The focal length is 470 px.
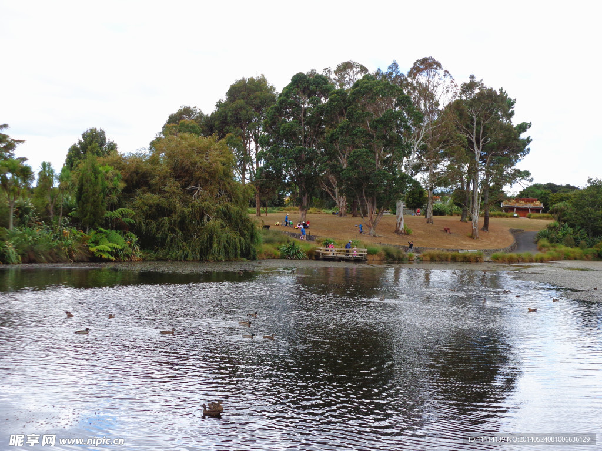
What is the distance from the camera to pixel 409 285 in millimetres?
24828

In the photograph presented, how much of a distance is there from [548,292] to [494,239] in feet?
117

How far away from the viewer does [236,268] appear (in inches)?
1131

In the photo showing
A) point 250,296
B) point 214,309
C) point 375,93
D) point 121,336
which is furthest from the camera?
point 375,93

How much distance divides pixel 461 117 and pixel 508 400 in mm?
53744

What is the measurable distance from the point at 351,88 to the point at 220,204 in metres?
23.6

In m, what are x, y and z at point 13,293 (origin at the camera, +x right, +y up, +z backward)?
(-9.93, -2.37, -16.36)

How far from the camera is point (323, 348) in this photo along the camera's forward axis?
462 inches

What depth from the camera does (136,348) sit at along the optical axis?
429 inches

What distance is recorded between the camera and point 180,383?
8.88m

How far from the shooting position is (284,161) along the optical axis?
50625 millimetres

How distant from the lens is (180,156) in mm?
32875

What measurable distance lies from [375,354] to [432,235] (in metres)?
46.5

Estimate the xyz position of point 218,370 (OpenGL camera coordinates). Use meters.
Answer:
(-1.68, -2.99, -9.71)

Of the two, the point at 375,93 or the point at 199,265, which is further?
the point at 375,93

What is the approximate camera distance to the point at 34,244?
85.2 ft

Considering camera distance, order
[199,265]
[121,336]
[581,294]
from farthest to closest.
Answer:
[199,265], [581,294], [121,336]

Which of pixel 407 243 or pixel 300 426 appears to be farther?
pixel 407 243

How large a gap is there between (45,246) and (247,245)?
12579 mm

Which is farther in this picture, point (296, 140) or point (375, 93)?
point (296, 140)

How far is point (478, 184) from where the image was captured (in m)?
57.1

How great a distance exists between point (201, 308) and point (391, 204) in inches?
1698

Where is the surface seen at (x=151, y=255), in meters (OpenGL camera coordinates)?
(-9.66, -1.92, -30.55)
